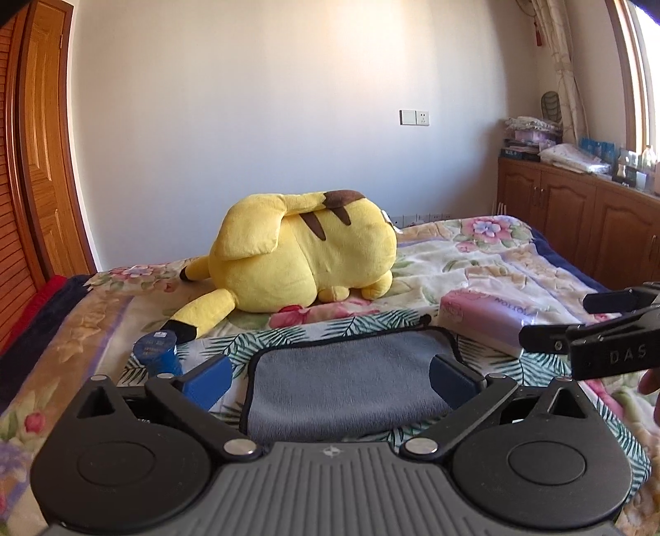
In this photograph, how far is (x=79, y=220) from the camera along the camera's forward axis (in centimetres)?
121.2

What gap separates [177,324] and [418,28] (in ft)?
5.76

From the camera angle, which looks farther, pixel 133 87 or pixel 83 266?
pixel 83 266

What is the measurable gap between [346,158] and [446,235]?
2.661ft

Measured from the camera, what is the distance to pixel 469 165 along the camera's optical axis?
5.072ft

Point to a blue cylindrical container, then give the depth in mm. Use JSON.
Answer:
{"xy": [159, 352], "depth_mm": 347}

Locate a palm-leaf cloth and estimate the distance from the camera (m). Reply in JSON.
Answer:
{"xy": [363, 319], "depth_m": 0.508}

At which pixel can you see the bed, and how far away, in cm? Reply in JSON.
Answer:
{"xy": [474, 264], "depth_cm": 71.8}

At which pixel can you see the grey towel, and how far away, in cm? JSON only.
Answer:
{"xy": [351, 383], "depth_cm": 36.7}

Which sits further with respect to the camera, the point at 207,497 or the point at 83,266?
the point at 83,266

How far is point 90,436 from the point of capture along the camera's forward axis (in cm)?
5.0

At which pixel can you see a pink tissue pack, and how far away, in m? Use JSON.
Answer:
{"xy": [485, 315], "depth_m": 0.407}

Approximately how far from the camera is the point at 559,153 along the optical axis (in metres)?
1.10

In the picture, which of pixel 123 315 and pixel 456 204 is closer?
pixel 123 315

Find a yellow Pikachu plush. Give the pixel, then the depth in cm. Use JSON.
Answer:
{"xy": [305, 257], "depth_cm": 56.6}

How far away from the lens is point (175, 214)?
1417 mm

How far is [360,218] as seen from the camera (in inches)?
22.72

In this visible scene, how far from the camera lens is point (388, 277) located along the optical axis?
0.63 metres

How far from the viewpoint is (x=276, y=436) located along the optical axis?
0.948 feet

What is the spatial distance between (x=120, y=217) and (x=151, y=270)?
931 millimetres

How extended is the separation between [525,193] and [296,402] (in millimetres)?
1648

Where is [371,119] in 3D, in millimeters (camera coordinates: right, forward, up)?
(189, 1378, 836)

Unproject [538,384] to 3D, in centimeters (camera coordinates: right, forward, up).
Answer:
(27.8, 33.4, -13.3)
